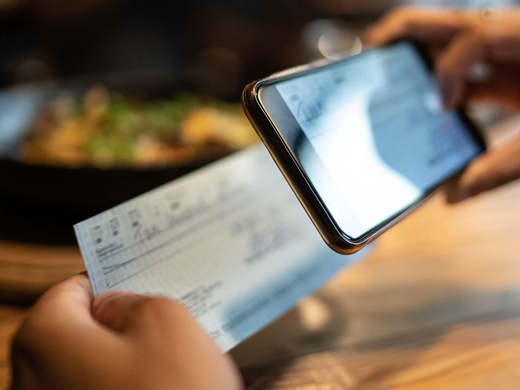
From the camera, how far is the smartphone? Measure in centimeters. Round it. 29
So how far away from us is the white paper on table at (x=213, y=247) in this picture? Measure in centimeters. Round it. 29
